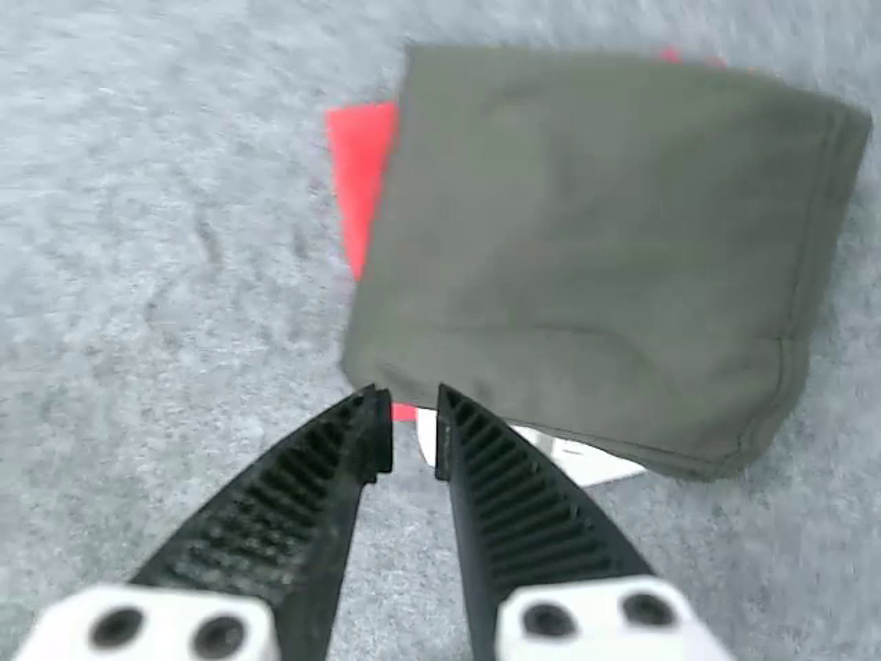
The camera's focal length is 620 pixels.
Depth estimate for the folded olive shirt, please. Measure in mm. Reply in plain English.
It's about 266 mm away.
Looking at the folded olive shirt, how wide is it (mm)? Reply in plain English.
About 194 mm.
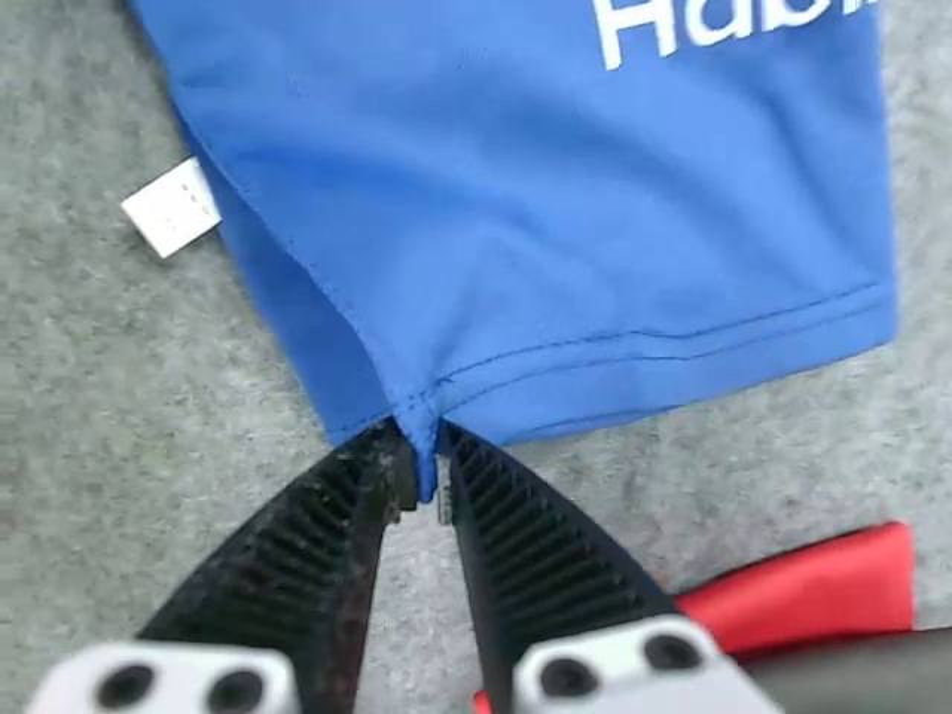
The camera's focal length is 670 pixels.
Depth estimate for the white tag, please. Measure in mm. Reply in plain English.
It's about 142 mm away.
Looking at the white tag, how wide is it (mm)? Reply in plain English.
About 17 mm.
